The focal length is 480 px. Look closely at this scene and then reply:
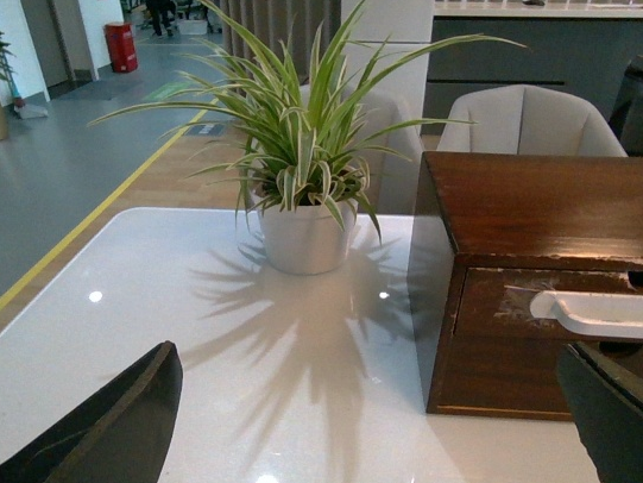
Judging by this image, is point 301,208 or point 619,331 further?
point 301,208

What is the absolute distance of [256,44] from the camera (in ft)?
2.175

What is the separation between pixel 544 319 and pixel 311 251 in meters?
0.364

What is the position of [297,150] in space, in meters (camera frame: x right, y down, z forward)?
(-0.031, -0.118, 0.625)

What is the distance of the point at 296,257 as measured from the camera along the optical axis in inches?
28.43

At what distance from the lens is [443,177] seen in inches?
21.47

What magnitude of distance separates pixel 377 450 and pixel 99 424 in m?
0.449

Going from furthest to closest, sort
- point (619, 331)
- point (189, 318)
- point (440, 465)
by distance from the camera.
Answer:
point (189, 318), point (440, 465), point (619, 331)

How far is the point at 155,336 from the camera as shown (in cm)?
62.5

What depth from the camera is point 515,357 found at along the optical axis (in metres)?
0.450

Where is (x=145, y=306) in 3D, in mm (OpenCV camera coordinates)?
(-255, 94, 682)

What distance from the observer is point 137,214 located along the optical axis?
3.082 ft

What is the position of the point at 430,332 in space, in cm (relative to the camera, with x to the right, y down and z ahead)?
(11.4, 9.5, 49.4)

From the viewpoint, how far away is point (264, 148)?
2.200 ft

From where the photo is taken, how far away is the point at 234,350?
60.2cm

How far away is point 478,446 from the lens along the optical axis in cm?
47.3

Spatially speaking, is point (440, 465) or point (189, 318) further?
point (189, 318)

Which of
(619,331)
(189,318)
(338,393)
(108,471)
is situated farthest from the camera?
(189,318)

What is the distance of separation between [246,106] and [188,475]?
461mm

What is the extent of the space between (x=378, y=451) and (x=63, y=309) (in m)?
0.488

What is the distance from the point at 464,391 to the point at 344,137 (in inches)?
15.52

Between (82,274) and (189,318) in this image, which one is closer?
(189,318)

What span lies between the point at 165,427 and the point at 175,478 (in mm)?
412
